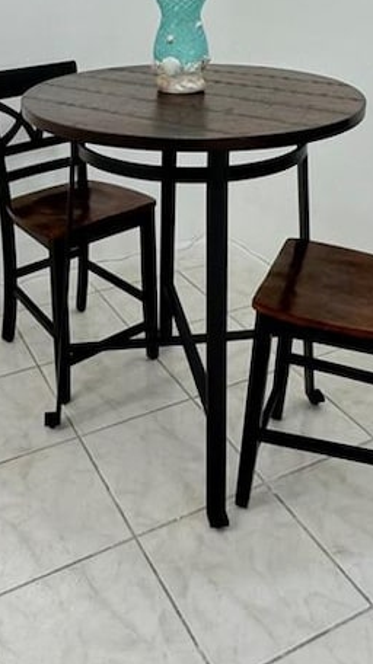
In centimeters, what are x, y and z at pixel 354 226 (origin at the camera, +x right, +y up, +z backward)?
(60, 40, -252)

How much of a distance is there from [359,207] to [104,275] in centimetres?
94

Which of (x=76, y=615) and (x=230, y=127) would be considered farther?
(x=76, y=615)

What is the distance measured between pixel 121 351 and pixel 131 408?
0.33 metres

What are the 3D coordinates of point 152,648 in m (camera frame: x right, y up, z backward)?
(-0.08, -0.62, -1.66)

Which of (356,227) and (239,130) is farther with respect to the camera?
(356,227)

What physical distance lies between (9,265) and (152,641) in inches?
50.4

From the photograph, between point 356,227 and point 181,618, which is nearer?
point 181,618

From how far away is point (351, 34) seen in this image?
7.34 feet

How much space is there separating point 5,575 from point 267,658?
24.0 inches

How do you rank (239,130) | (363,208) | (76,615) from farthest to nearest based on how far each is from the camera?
(363,208) → (76,615) → (239,130)

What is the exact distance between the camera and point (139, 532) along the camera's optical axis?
1901 millimetres

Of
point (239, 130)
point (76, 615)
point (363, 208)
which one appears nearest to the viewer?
point (239, 130)

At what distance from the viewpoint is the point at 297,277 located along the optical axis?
70.0 inches

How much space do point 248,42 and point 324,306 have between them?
1.63 m

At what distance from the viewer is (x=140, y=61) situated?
2.69m

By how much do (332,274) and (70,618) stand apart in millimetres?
989

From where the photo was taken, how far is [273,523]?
194 cm

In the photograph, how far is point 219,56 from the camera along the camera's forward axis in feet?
9.49

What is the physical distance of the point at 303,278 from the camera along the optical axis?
69.7 inches

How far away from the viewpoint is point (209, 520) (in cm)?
193

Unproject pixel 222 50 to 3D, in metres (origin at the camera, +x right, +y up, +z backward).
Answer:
(0.17, 1.27, -2.90)

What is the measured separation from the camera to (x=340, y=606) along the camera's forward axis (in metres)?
1.76
